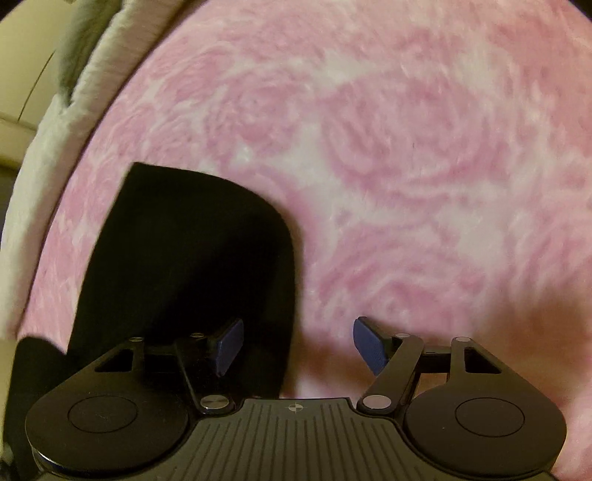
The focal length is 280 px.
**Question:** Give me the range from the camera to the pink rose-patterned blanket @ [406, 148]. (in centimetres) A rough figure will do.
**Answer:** Roughly 15 cm.

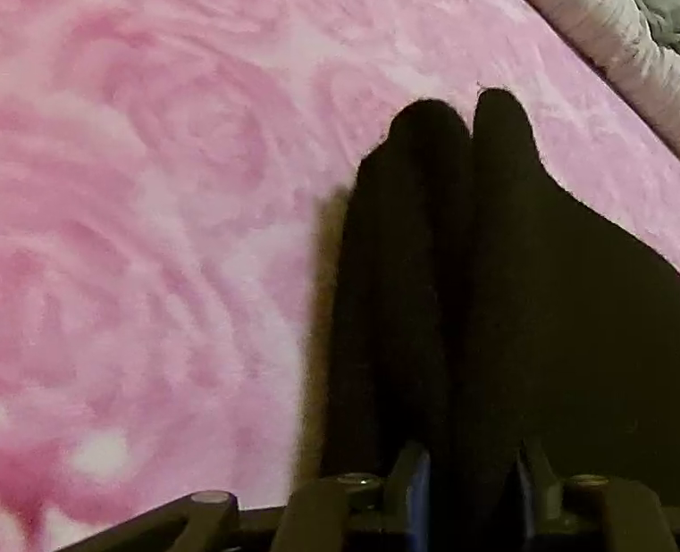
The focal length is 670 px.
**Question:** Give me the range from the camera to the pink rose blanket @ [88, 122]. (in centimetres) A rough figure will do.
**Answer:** Roughly 20 cm.

